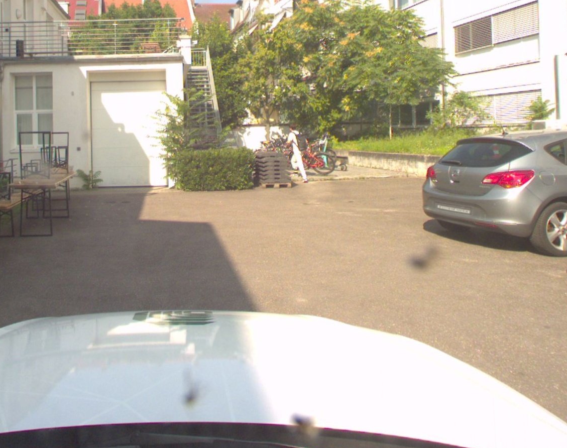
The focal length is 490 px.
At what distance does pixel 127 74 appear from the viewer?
14277 mm

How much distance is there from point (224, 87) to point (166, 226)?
18415 mm

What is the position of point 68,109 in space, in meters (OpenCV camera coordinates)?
(-6.48, -3.27, 13.48)

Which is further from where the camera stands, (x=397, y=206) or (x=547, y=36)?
(x=547, y=36)

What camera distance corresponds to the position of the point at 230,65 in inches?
987

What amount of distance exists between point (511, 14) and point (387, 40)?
13.9 feet

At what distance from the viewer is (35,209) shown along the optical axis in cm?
913

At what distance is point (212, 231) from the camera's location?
752cm

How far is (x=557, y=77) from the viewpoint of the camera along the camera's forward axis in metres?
18.3

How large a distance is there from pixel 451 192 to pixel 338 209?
3.26m

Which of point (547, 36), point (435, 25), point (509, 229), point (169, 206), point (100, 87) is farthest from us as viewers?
point (435, 25)

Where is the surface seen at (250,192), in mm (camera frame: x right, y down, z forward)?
(-900, -771, 12611)

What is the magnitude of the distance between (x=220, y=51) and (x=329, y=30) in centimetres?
665

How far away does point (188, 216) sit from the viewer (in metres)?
8.91

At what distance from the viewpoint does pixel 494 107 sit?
21.1 m

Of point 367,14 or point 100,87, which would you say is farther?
point 367,14

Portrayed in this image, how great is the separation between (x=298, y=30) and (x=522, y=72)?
838 cm

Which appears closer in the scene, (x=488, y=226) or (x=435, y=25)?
(x=488, y=226)

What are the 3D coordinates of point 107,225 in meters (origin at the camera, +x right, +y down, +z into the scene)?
(-2.90, 0.07, 7.79)

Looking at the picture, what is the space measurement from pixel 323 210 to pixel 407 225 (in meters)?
1.94

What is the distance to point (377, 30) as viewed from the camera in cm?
2365

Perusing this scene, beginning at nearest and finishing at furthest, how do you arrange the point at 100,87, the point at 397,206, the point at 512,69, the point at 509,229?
1. the point at 509,229
2. the point at 397,206
3. the point at 100,87
4. the point at 512,69

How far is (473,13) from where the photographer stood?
69.1 feet
